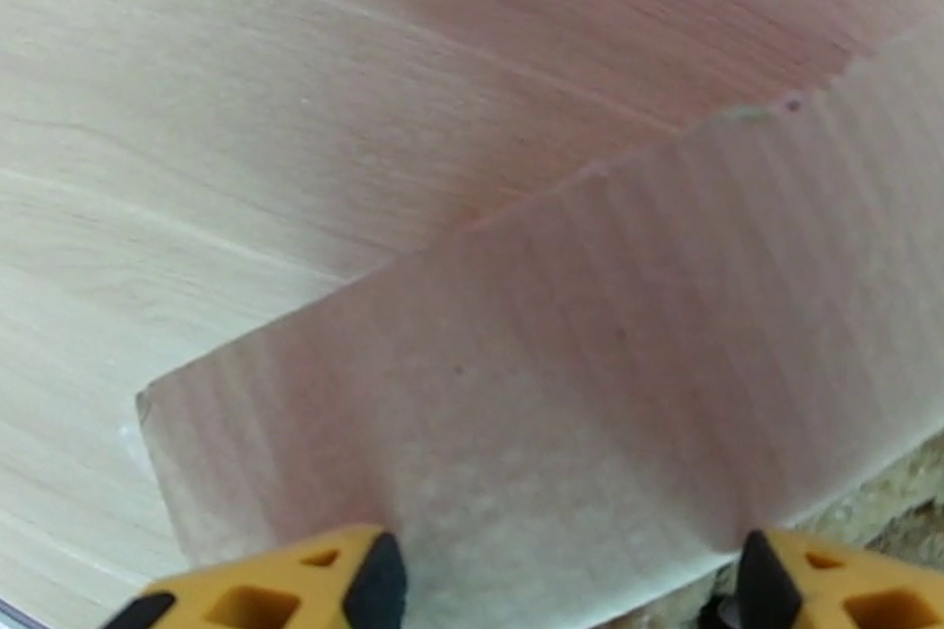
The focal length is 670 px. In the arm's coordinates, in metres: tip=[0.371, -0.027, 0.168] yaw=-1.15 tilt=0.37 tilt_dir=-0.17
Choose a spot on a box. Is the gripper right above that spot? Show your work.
Box: at (650, 363)
Where the gripper would land: (571, 533)
Offset right in the image ≈ 0.015 m
Offset up in the image ≈ 0.025 m
Image right, in the arm's axes = (cos(yaw), sin(yaw)) = (cos(-1.15), sin(-1.15)) = (0.408, -0.913)
Image up, in the arm's axes = (-sin(yaw), cos(yaw)) = (0.913, 0.408)
Move = offset right × image right + offset up × image up = 0.015 × (0.408, -0.913) + 0.025 × (0.913, 0.408) = (0.029, -0.003) m
Target = tip + move = (0.371, -0.027) + (0.029, -0.003) = (0.400, -0.030) m
Length of the move = √(0.029² + (-0.003)²) = 0.029 m
Lined up (within 0.02 m)? 0.029 ≥ 0.02, so no
